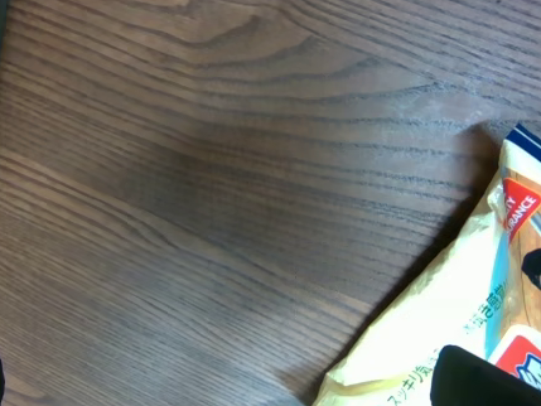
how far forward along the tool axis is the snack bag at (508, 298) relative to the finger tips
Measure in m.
Approx. 0.078 metres.
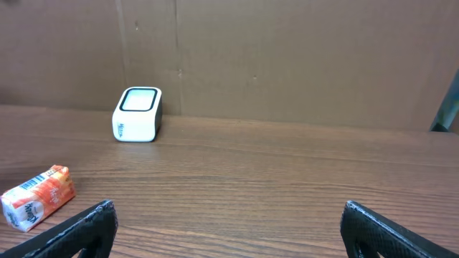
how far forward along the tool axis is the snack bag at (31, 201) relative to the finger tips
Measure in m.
Approx. 0.150 metres.
